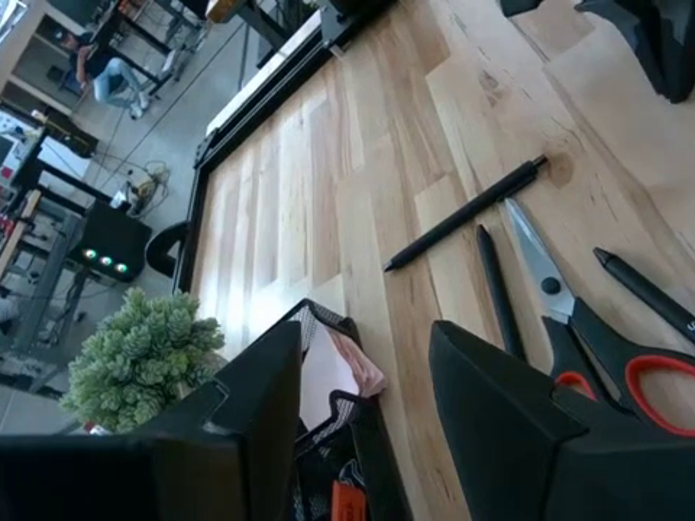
**Question:** If every pixel's y were replaced by height minus y, which side would the scissors land on, left or right?
**Answer:** right

**Question:** In the camera's view, would moving the gripper a little to the right bring it sideways nearer to the scissors?
**Answer:** yes

